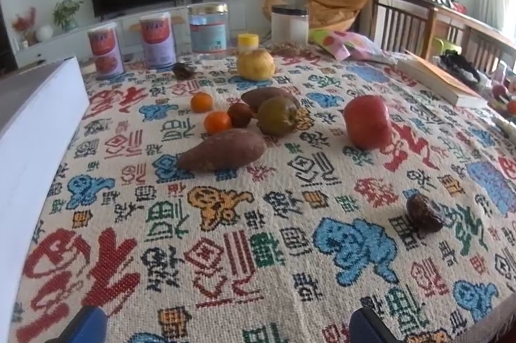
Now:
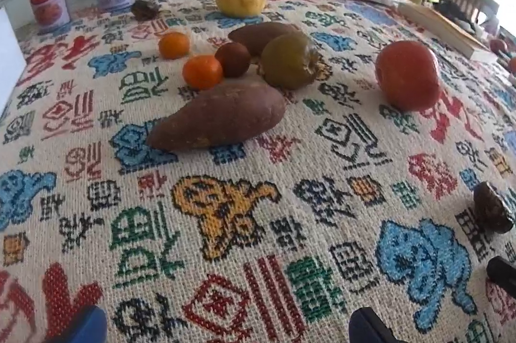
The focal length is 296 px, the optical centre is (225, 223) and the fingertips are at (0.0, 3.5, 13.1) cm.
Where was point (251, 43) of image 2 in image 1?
[253, 103]
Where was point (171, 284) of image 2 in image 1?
[179, 241]
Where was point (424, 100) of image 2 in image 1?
[378, 141]
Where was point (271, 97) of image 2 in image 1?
[254, 139]
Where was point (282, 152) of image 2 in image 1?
[261, 175]
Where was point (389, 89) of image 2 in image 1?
[352, 135]
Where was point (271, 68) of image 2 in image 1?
[262, 121]
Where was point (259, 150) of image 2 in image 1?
[246, 173]
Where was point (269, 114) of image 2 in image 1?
[251, 150]
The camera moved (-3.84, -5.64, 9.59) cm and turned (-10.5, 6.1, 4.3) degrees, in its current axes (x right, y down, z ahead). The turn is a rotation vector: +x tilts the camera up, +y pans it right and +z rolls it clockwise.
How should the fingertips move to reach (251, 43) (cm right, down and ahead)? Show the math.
Same point in image 1: (253, 103)
Lens distortion: too large to triangulate
Estimated depth ≈ 24.6 cm
Right of the camera ≈ 2.5 cm
Down from the camera ≈ -17.4 cm
Offset = (right, down, depth) − fingertips = (2.5, -17.4, 24.6) − (0.0, 3.5, 13.1) = (2.5, -20.9, 11.5) cm
Between the fingers? no
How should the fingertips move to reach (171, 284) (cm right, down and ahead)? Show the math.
Same point in image 1: (179, 241)
Lens distortion: small
With the camera's turn undone = (179, 241) rotated by (10.5, -6.1, -4.3) degrees = (145, 191)
Parallax in y = 191 − 284 = -93 px
Pixels from centre = 191 − 223 = -32 px
Depth = (focal length × move down − pixels from centre × move ahead) / parallax = (296 × (-5.64) − (-32) × 9.59) / (-93) = (-1669.44 − (-306.88)) / (-93) = -1362.56 / (-93) = 14.7 cm
Right of the camera ≈ -2.8 cm
Down from the camera ≈ 3.1 cm
Offset = (right, down, depth) − fingertips = (-2.8, 3.1, 14.7) − (0.0, 3.5, 13.1) = (-2.8, -0.4, 1.6) cm
Between the fingers? no
